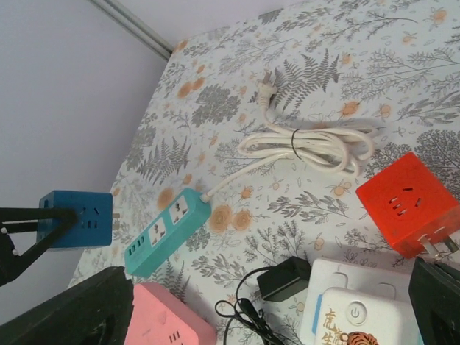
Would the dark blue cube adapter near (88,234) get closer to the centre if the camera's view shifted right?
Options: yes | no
no
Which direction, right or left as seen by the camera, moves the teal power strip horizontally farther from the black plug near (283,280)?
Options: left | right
left
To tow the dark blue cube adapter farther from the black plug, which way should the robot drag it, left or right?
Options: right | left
left
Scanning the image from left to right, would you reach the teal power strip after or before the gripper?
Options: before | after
before
